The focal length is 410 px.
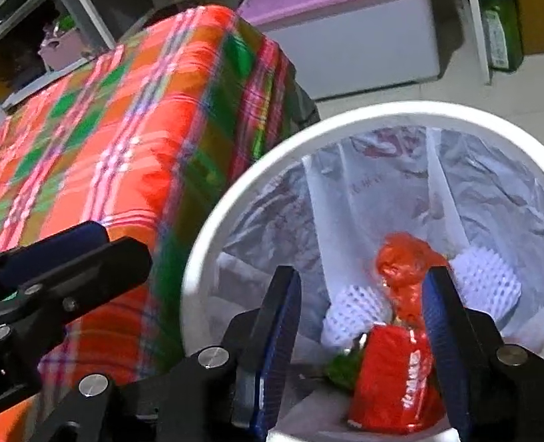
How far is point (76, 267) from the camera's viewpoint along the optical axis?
5.27 inches

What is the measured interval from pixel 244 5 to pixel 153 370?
108.5 centimetres

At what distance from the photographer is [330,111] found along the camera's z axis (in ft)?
3.60

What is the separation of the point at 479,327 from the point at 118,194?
0.26m

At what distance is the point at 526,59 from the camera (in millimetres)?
893

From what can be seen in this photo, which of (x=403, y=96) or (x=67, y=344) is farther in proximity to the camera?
(x=403, y=96)

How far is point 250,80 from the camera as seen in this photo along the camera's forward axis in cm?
46.3

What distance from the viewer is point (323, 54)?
1.00 metres

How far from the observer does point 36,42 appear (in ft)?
4.17

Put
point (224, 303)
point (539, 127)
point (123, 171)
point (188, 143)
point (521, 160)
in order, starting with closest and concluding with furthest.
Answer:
1. point (521, 160)
2. point (224, 303)
3. point (123, 171)
4. point (188, 143)
5. point (539, 127)

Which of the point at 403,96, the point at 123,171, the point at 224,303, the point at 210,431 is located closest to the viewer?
the point at 210,431

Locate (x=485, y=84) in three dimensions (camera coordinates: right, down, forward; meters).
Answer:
(0.539, -0.347, 0.905)

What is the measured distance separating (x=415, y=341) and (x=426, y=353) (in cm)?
1.4

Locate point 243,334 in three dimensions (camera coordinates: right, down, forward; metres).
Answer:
(-0.008, 0.027, 0.096)

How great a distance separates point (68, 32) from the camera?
1.05m

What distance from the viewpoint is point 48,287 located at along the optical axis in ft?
0.41

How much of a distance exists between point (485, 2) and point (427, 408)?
92.7 centimetres

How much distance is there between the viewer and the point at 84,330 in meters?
0.21

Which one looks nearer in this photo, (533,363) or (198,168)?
(533,363)

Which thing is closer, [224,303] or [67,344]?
[67,344]

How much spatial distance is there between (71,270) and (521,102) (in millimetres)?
1002

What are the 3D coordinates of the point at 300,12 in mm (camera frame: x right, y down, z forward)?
(54, -507, 910)

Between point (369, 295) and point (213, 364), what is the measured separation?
29.3cm
